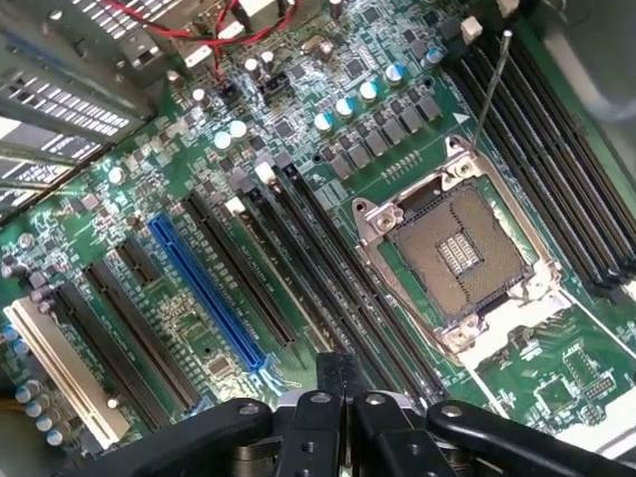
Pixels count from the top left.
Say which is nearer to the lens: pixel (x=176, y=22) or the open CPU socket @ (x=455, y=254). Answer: pixel (x=176, y=22)
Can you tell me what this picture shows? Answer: A black gripper is held over a green computer motherboard with expansion slots, memory slots and an empty processor socket, inside a metal case.
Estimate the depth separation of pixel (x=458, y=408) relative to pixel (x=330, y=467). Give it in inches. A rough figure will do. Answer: approx. 1 inch
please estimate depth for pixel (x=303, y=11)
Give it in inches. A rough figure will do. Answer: approx. 8 inches
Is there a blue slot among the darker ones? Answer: Yes, one long slot is bright blue.
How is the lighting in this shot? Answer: Bright and fairly even
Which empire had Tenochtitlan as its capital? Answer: Tenochtitlan was the capital of the Aztec Empire.
